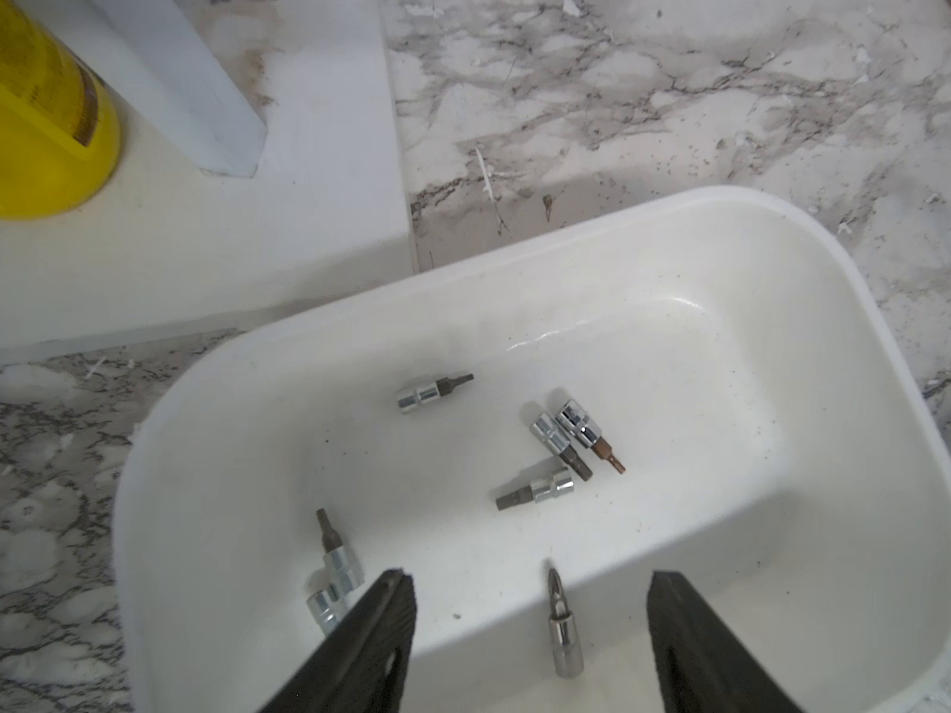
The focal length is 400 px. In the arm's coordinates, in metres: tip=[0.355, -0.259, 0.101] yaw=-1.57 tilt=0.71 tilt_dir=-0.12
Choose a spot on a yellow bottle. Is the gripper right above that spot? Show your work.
Yellow bottle: at (66, 152)
Where the gripper would land: (509, 534)
Offset right in the image ≈ -0.172 m
Offset up in the image ≈ 0.136 m
Image right, in the arm's axes = (cos(yaw), sin(yaw)) = (cos(-1.57), sin(-1.57)) = (0.001, -1.000)
Image up, in the arm's axes = (-sin(yaw), cos(yaw)) = (1.000, 0.001)
Move = offset right · image right + offset up · image up = -0.172 · (0.001, -1.000) + 0.136 · (1.000, 0.001) = (0.136, 0.172) m
New position = tip + move = (0.355, -0.259) + (0.136, 0.172) = (0.491, -0.087) m
Distance to move = √(0.136² + 0.172²) = 0.219 m
Lined up (within 0.02 m)? 0.219 ≥ 0.02, so no
